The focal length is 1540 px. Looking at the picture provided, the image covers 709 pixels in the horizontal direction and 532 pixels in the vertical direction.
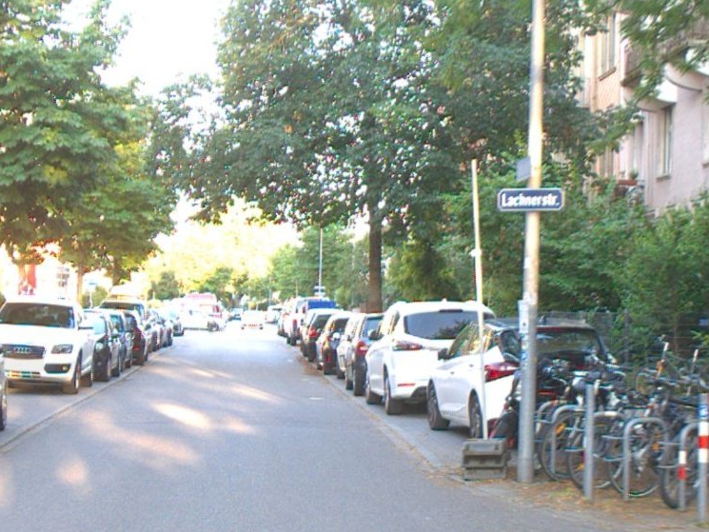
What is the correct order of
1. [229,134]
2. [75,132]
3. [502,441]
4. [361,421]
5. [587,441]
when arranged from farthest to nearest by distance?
[229,134]
[75,132]
[361,421]
[502,441]
[587,441]

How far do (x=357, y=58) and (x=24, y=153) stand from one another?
1123 centimetres

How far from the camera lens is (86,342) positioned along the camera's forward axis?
94.4 feet

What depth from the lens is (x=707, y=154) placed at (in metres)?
39.8

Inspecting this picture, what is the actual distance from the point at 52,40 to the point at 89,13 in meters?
1.07

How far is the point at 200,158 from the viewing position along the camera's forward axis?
136 feet

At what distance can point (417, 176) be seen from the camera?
132 feet

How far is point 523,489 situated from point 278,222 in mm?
32047

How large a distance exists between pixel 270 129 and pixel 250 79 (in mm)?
1687

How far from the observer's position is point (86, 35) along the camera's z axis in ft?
103

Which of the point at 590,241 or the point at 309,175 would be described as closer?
the point at 590,241

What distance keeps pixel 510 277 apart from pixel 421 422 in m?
10.8

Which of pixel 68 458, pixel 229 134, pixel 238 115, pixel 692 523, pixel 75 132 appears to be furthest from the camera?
pixel 238 115

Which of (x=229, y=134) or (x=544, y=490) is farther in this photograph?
(x=229, y=134)

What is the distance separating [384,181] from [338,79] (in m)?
2.68

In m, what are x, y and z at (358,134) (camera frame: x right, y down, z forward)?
(0.09, -3.11, 38.55)

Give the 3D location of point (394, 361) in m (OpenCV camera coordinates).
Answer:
(0.60, 1.36, 23.12)

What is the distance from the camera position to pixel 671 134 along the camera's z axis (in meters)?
42.9

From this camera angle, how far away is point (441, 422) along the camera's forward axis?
20.3m

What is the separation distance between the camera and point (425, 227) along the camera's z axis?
38.9m

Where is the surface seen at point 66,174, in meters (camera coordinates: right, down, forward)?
(-5.60, -1.69, 29.76)

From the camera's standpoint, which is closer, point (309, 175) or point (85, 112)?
point (85, 112)

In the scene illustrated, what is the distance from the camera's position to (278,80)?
40915mm
